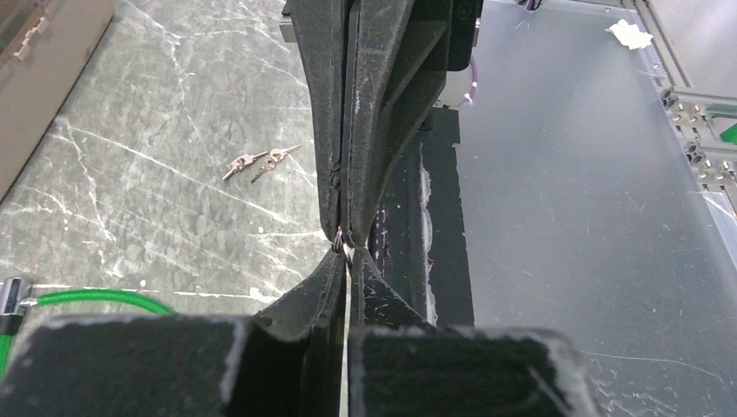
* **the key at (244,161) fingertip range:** 402 millimetres
